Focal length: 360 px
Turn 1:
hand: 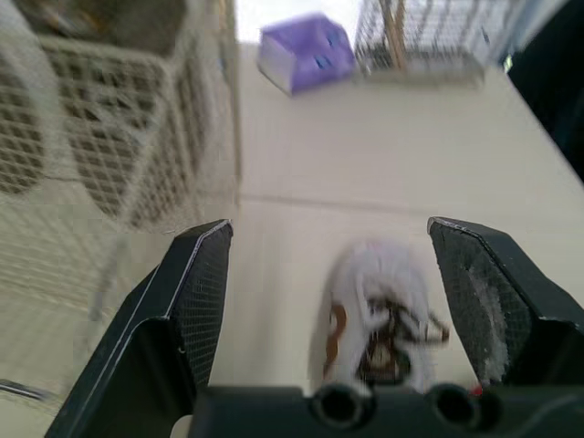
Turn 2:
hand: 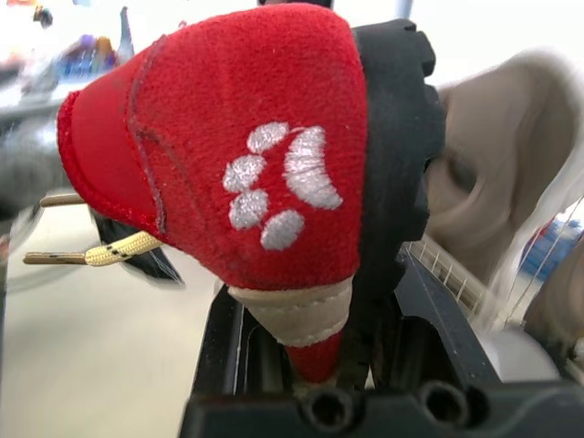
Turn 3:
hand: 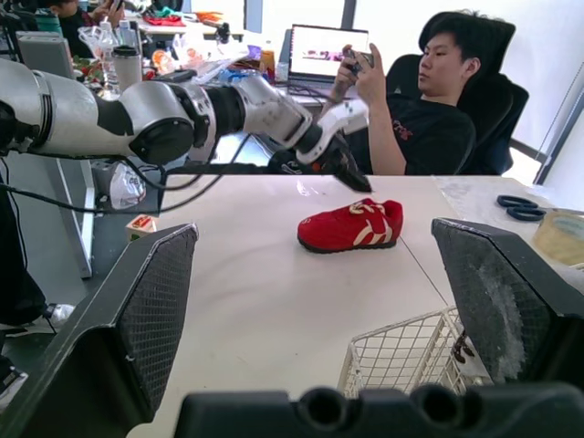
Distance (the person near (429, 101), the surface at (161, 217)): 847 millimeters.
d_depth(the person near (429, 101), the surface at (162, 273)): 965 millimeters.
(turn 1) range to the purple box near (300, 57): 483 millimeters.
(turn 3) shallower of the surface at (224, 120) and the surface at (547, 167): The surface at (224, 120).
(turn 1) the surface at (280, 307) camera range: 300 millimeters.
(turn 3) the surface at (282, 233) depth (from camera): 574 millimeters.
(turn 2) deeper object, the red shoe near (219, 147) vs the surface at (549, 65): The surface at (549, 65).
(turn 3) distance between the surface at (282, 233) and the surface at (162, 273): 498 millimeters.
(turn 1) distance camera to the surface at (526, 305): 60 millimeters.
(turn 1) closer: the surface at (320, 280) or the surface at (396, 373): The surface at (396, 373).
